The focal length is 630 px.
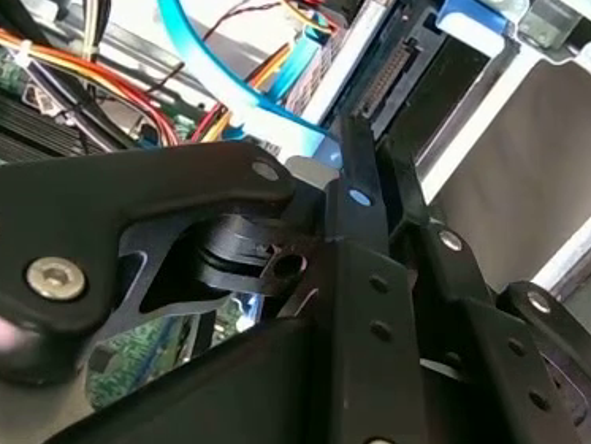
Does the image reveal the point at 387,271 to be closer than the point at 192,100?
Yes

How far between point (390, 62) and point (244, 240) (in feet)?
0.252

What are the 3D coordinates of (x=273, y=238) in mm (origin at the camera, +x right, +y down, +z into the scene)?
(-4, 3, 112)

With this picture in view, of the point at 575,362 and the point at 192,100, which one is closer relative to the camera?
the point at 575,362

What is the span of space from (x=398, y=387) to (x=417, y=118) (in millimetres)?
106

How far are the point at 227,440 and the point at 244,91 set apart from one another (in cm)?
9.9

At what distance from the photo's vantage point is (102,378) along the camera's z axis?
42.4 centimetres

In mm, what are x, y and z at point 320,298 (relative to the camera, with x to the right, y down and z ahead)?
(4, 11, 93)

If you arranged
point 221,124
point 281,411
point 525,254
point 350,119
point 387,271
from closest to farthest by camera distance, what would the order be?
1. point 281,411
2. point 387,271
3. point 350,119
4. point 525,254
5. point 221,124

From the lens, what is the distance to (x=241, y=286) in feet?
0.381

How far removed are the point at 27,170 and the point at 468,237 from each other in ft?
0.725

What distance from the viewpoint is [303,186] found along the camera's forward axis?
0.408 ft

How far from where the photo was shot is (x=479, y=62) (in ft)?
0.520

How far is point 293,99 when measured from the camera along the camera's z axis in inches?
9.06

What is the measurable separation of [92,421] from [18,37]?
18.7cm

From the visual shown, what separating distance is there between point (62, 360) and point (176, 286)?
4.1 centimetres

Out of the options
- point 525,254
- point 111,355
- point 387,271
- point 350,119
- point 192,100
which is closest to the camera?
point 387,271

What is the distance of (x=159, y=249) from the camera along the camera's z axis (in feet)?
0.320

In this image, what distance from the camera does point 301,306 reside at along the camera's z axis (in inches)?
3.92

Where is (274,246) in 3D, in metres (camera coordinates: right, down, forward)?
(-0.004, 0.004, 0.113)

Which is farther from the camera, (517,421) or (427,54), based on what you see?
(427,54)

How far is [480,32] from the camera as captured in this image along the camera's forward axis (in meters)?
0.145

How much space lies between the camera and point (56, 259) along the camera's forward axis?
0.250 feet
